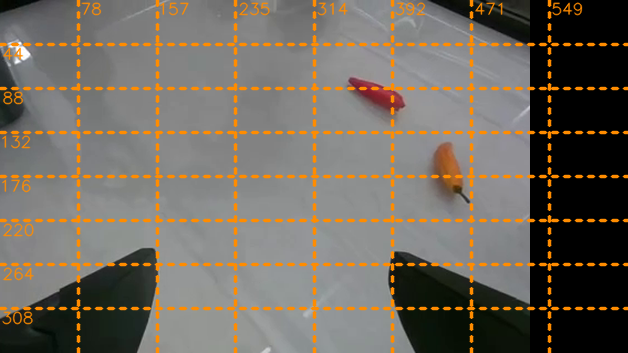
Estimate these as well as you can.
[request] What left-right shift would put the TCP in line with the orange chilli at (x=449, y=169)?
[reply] right 148 mm
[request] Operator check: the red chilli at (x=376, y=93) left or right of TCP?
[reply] right
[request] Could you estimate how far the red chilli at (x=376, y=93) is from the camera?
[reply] 326 mm
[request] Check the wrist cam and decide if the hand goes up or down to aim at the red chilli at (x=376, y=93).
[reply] up
